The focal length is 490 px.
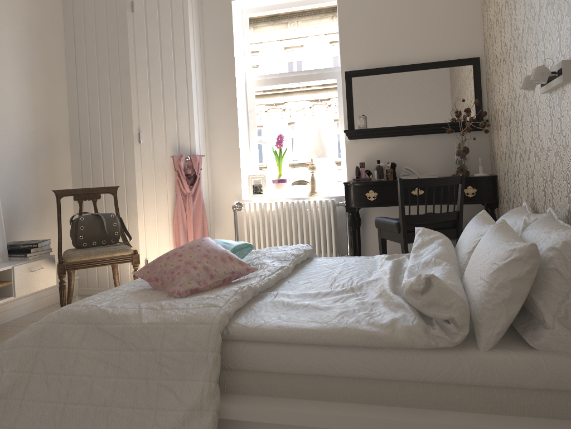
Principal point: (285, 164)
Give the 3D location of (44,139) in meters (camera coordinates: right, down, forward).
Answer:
(-1.88, -0.19, 3.85)

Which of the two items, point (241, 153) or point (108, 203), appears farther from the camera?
point (241, 153)

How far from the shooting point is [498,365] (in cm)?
132

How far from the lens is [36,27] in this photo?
3.84m

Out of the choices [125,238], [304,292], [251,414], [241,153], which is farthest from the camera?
[241,153]

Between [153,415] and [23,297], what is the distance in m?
2.60

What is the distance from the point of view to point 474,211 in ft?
12.7

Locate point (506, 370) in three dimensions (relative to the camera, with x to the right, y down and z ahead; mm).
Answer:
(587, 547, 1310)

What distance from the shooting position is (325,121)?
4.44 metres

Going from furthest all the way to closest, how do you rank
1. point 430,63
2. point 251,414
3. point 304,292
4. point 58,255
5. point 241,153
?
point 241,153, point 430,63, point 58,255, point 304,292, point 251,414

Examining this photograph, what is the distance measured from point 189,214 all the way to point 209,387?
9.04ft

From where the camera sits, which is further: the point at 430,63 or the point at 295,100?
the point at 295,100

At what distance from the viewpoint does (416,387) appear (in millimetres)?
1368

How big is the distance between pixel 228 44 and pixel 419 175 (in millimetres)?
2017

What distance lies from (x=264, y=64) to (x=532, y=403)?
379cm

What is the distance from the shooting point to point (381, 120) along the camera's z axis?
4053 mm

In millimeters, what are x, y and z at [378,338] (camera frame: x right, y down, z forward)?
(264, 493, 1397)

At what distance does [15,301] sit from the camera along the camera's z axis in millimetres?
3489

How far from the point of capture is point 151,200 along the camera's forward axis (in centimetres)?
401

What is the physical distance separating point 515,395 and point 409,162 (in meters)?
2.80

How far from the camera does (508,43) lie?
2.76 m

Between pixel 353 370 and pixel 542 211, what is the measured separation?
4.12ft

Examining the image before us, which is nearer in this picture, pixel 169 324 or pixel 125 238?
pixel 169 324
